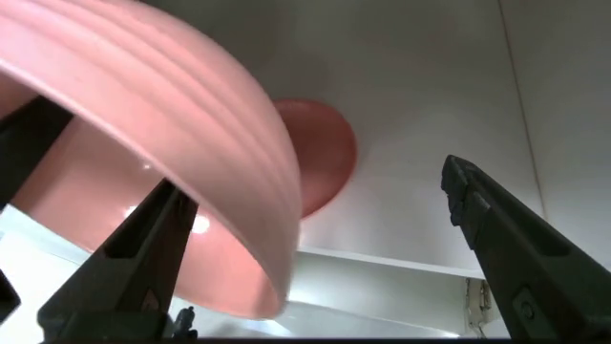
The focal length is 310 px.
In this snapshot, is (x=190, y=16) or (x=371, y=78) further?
(x=190, y=16)

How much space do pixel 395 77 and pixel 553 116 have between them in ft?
0.493

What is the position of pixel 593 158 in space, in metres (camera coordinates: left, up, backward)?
(-0.196, 0.012, -0.205)

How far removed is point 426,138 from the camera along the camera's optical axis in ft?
0.980

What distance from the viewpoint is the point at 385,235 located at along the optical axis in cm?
26.7

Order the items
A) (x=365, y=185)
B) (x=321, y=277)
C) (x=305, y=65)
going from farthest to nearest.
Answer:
(x=321, y=277) → (x=305, y=65) → (x=365, y=185)

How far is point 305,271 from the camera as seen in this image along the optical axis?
1.780 ft

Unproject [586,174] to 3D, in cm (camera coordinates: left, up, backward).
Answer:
(-19.6, 0.1, -21.0)

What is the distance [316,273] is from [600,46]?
1.500ft

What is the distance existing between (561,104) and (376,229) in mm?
181

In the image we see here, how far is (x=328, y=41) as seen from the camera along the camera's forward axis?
396mm

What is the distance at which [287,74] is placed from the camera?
0.388m

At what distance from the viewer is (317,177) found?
0.286 metres

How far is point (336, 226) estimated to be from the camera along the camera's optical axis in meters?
0.280

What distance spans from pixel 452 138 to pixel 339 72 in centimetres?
15.2

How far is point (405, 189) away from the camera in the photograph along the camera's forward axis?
0.920 ft

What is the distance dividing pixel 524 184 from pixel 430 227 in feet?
0.289

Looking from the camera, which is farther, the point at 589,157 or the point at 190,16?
the point at 190,16

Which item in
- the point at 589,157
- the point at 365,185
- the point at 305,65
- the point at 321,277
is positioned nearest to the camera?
the point at 589,157

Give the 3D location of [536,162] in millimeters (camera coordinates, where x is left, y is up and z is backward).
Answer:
(-201, 11, -264)

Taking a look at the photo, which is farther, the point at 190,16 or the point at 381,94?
the point at 190,16

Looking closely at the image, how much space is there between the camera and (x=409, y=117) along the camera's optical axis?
0.314m

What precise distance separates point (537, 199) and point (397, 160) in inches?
4.63
